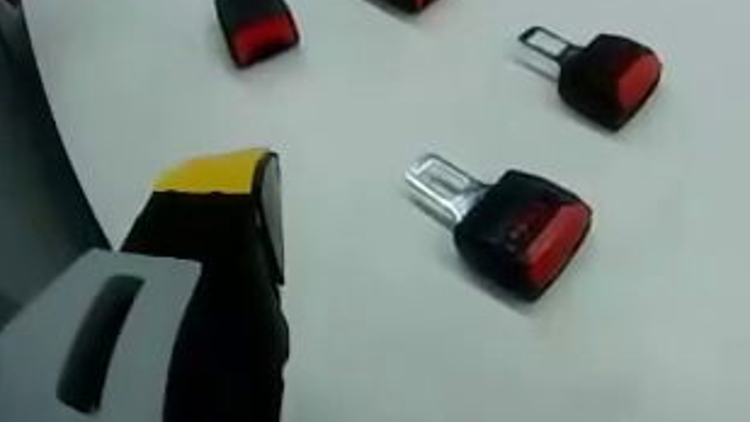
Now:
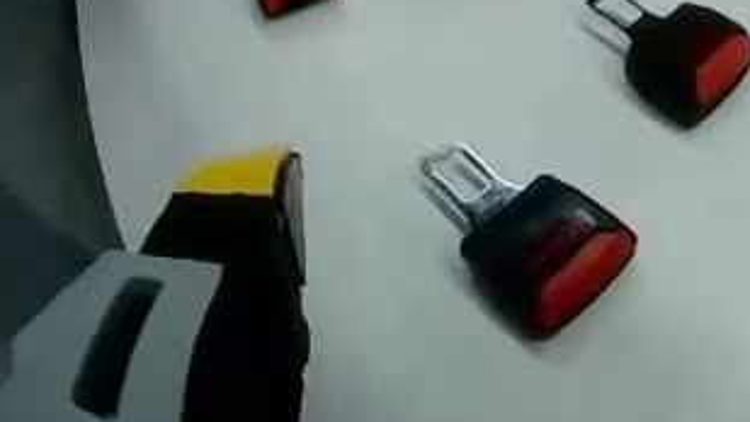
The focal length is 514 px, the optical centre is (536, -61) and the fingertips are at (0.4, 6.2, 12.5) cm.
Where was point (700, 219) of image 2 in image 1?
[638, 199]
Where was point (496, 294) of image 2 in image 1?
[484, 267]
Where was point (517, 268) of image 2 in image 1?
[503, 240]
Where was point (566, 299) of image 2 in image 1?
[547, 263]
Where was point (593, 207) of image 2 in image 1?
[556, 189]
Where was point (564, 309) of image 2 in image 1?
[546, 272]
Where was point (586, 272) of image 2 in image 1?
[559, 239]
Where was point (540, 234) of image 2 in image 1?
[517, 213]
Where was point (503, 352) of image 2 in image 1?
[495, 318]
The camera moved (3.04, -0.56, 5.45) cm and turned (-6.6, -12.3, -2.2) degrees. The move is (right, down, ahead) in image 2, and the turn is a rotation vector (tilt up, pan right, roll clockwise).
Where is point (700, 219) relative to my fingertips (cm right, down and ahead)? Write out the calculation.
Match in image 1: (638, 199)
Lens distortion: too large to triangulate
Depth by eye: about 17.7 cm
Right of the camera: about 6.6 cm
Down from the camera: about 11.3 cm
From the fingertips = (right, down, depth) - fingertips = (6.6, 11.3, 17.7) - (0.4, 6.2, 12.5) = (6.2, 5.1, 5.2) cm
Between the fingers? no
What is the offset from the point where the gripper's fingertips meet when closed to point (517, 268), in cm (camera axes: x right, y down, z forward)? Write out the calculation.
Match in image 1: (503, 240)
Lens distortion: noticeable, but triangulation still works here
Corrected for the turn = (503, 240) rotated by (6.6, 12.3, 2.2) degrees = (603, 167)
Parallax in y = 167 - 268 = -101 px
Pixels from centre = 167 - (-61) = 228 px
Depth = (focal length * move down - pixels from centre * move ahead) / parallax = (514 * (-0.56) - 228 * 5.45) / (-101) = (-287.84 - 1242.6) / (-101) = -1530.44 / (-101) = 15.2 cm
Right of the camera: about -0.6 cm
Down from the camera: about 11.5 cm
From the fingertips = (right, down, depth) - fingertips = (-0.6, 11.5, 15.2) - (0.4, 6.2, 12.5) = (-1.0, 5.3, 2.7) cm
Between the fingers? no
